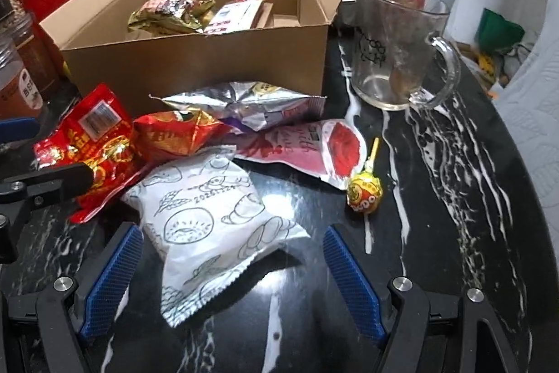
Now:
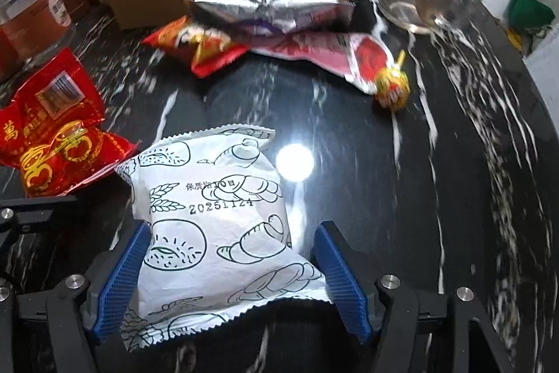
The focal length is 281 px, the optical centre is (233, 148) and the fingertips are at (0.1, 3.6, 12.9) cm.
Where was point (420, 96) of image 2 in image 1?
[393, 190]
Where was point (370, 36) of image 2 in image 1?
[343, 121]
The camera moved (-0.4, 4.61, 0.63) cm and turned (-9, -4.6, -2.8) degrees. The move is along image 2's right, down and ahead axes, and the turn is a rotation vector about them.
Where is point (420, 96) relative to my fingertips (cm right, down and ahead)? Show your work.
Same point in image 1: (393, 190)
Lens distortion: too large to triangulate
Depth by eye ~ 17.1 cm
Right of the camera ~ 13.8 cm
Down from the camera ~ -3.8 cm
From the fingertips = (right, down, depth) - fingertips = (13.8, -3.8, 17.1) - (0.1, 3.6, 12.9) = (13.7, -7.4, 4.2) cm
Between the fingers? no
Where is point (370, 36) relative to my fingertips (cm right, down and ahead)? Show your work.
Same point in image 1: (343, 121)
Lens distortion: too large to triangulate
Depth by eye ~ 20.4 cm
Right of the camera ~ 11.7 cm
Down from the camera ~ -9.5 cm
From the fingertips = (right, down, depth) - fingertips = (11.7, -9.5, 20.4) - (0.1, 3.6, 12.9) = (11.6, -13.1, 7.5) cm
Between the fingers? no
